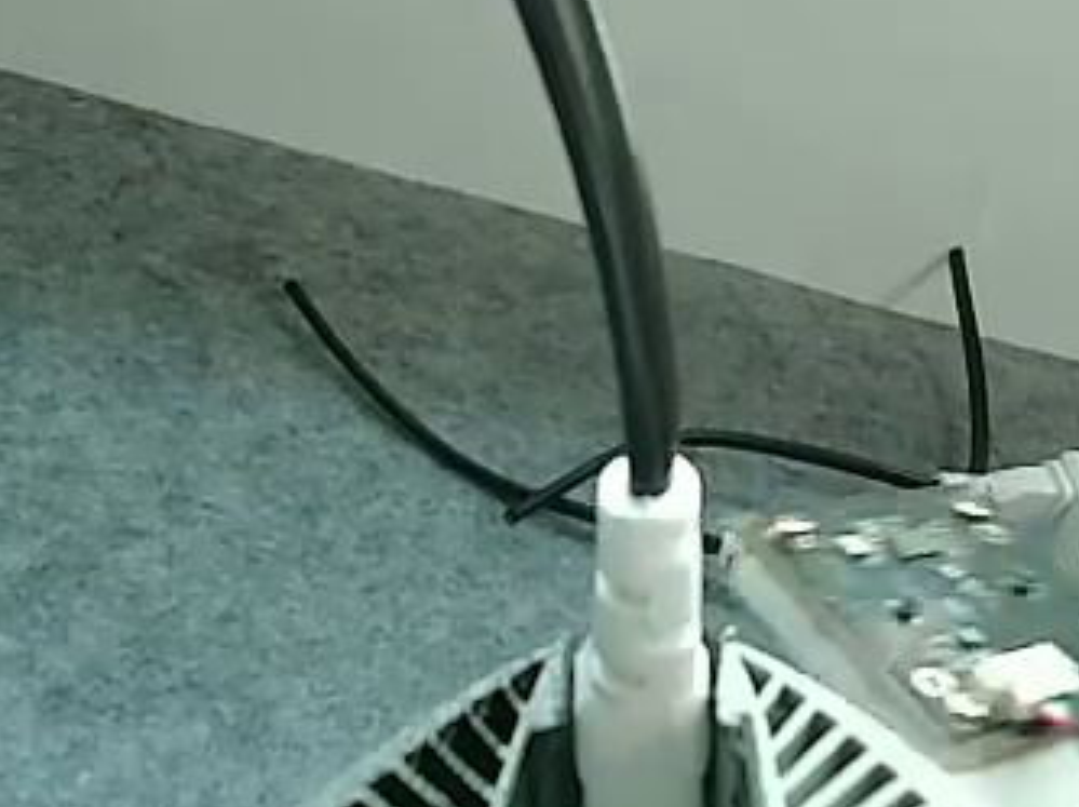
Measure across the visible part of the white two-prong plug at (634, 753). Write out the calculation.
Actual size ≈ 1.1 cm
Edge pixels: (575, 753), (704, 753)
Apparent size = 704 - 575 = 129 px
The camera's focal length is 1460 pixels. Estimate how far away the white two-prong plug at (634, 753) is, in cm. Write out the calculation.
Distance = focal length · actual size / apparent size = 1460 · 1.1 / 129 = 12.4 cm
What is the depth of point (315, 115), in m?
0.414
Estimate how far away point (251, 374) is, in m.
0.346
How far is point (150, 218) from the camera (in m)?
0.372
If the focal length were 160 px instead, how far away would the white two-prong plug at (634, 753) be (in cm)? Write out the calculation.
Distance = focal length · actual size / apparent size = 160 · 1.1 / 129 = 1.4 cm
